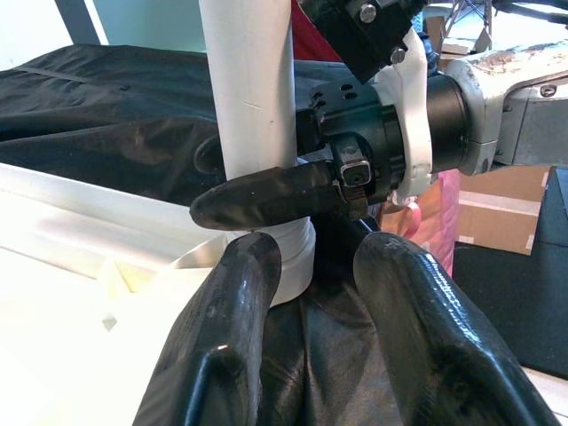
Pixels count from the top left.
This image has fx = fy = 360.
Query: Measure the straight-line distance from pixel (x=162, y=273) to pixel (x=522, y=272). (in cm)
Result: That's roughly 96 cm.
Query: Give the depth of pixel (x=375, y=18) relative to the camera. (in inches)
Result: Its depth is about 4 in.
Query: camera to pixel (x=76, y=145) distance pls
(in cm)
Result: Approximately 29 cm.
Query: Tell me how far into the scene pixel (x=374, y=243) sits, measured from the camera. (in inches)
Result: I'd estimate 4 in.
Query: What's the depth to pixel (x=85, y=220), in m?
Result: It's about 0.22 m away.
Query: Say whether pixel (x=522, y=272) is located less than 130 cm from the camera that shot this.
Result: Yes
